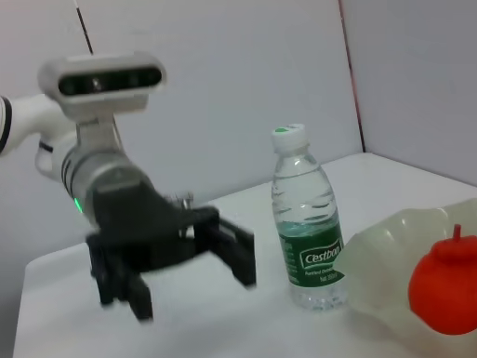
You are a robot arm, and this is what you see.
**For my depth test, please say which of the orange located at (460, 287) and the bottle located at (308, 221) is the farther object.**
the bottle

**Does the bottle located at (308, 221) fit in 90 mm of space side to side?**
yes

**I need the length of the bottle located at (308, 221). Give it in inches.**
around 7.3 in

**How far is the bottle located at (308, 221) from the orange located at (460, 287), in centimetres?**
around 13.7 cm

